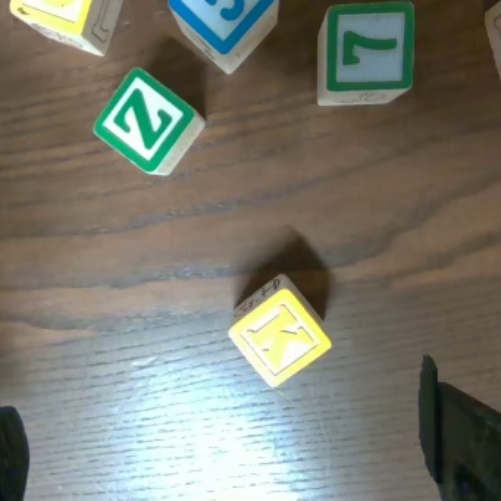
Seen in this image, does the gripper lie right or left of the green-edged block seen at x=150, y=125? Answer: right
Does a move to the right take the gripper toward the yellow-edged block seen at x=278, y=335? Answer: Yes
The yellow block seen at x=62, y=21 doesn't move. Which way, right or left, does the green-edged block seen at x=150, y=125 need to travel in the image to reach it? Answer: left
